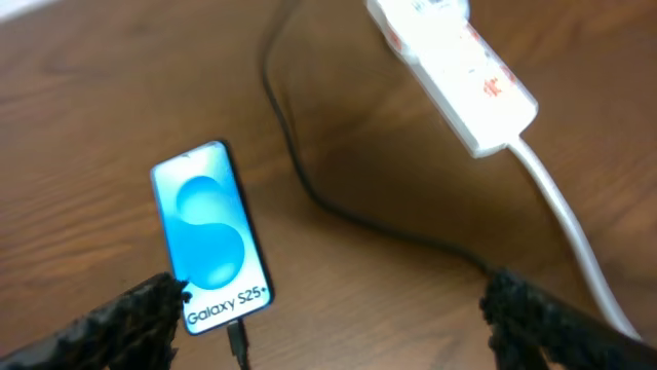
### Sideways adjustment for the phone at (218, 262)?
left by 91 mm

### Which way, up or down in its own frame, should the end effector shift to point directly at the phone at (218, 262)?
down

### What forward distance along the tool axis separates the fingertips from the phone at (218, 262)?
153 mm

